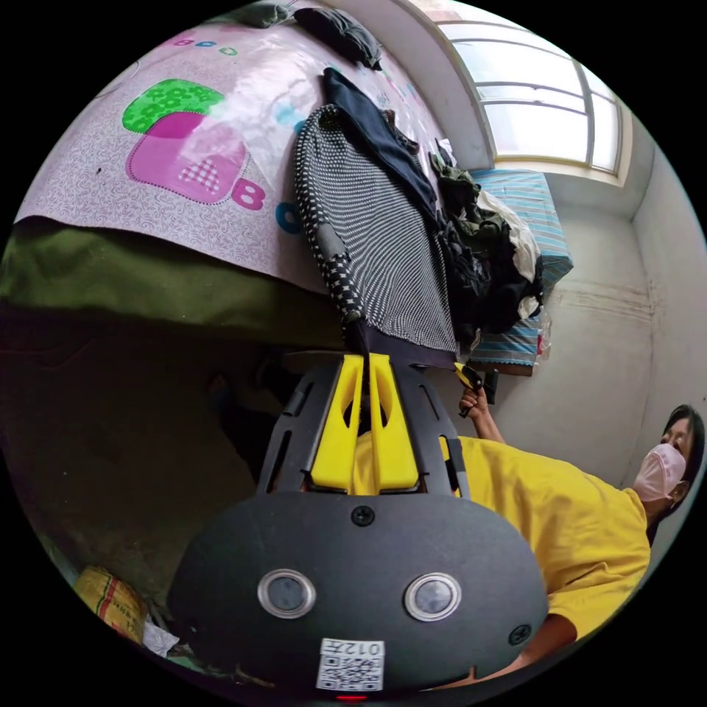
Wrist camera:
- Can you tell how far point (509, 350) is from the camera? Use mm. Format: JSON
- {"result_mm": 1612}
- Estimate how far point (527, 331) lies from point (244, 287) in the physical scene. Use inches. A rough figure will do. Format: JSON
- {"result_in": 84}
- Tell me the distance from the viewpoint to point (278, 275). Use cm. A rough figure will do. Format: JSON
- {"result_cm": 24}
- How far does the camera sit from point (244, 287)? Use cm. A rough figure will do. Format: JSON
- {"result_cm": 22}
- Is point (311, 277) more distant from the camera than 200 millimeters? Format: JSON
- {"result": true}
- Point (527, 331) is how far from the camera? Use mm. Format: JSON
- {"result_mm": 1513}
